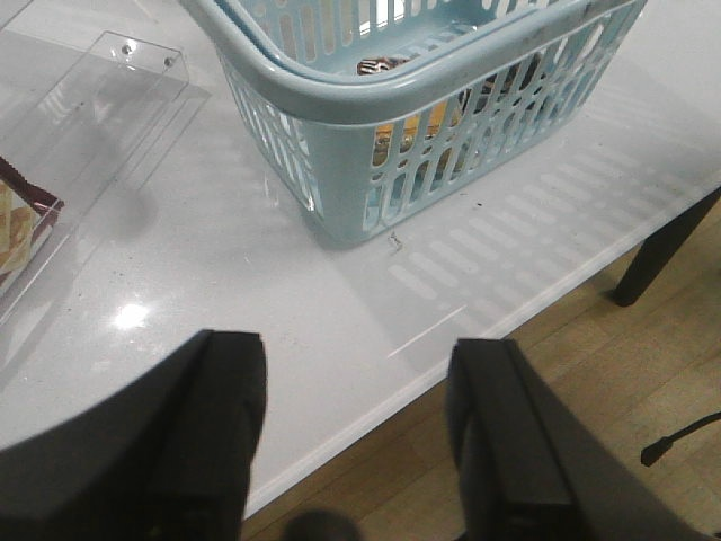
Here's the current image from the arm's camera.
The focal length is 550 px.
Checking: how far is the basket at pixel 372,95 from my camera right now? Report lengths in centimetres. About 24.7cm.
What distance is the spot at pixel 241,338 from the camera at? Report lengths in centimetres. The spot at pixel 241,338 sits about 11.3cm away.
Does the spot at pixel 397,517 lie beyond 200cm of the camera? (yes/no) No
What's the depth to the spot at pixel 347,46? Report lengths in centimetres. 50.2cm, roughly.
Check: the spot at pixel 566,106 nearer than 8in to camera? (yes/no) No
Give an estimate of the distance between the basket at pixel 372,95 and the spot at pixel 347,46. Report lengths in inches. It's about 11.0in.
